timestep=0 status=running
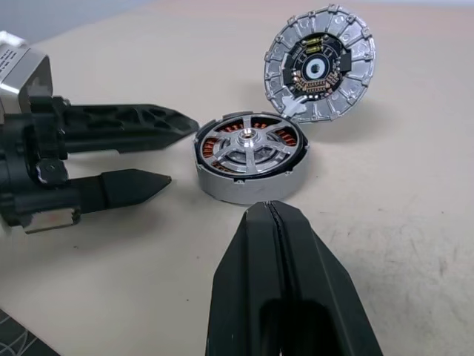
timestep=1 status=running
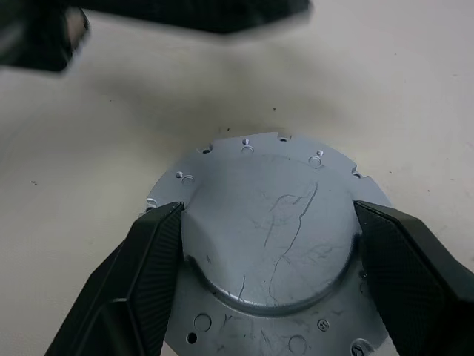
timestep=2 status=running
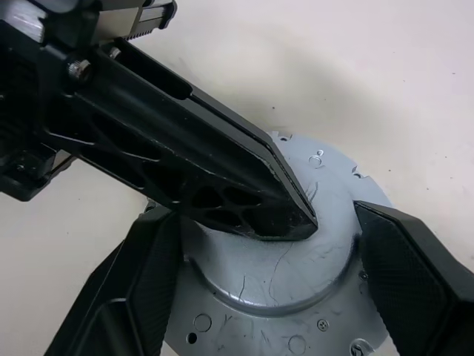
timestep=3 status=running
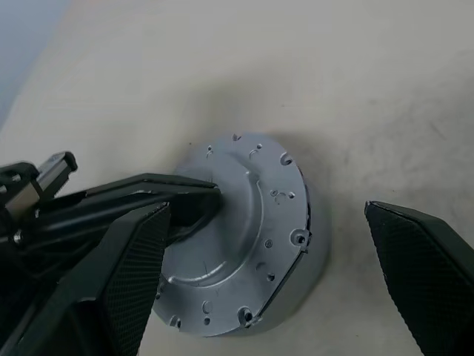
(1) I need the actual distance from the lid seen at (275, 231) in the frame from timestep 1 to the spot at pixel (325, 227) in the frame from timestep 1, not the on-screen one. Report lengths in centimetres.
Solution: 1.6
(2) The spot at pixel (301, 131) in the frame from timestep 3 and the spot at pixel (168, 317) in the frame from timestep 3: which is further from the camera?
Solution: spot at pixel (301, 131) in the frame from timestep 3
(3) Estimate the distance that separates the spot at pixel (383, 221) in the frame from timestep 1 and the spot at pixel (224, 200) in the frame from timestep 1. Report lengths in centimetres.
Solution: 4.9
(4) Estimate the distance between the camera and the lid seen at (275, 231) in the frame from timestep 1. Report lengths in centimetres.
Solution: 9.2
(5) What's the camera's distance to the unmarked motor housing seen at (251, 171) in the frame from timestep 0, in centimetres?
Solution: 21.3
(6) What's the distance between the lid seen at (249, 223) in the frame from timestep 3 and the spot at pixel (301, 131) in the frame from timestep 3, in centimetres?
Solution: 7.6
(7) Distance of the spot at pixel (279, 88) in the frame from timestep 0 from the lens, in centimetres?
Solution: 25.6
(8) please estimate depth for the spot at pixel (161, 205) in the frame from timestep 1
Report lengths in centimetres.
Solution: 10.2
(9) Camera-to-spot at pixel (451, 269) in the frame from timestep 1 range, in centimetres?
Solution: 6.0
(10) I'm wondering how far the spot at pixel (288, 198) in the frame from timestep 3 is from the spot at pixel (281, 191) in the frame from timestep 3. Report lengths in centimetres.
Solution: 0.5
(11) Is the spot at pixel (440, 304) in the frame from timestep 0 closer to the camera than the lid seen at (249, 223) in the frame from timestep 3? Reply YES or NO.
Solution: NO
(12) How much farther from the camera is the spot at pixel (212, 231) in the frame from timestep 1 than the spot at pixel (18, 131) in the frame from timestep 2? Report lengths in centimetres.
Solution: 2.7
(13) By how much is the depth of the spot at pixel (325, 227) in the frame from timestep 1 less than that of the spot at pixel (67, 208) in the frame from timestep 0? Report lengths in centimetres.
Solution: 6.2
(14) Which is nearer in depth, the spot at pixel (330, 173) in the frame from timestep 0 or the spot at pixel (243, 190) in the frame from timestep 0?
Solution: spot at pixel (243, 190) in the frame from timestep 0
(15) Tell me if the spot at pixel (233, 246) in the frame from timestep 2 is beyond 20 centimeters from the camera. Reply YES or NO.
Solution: NO
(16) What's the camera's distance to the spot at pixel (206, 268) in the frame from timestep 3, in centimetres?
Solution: 12.3
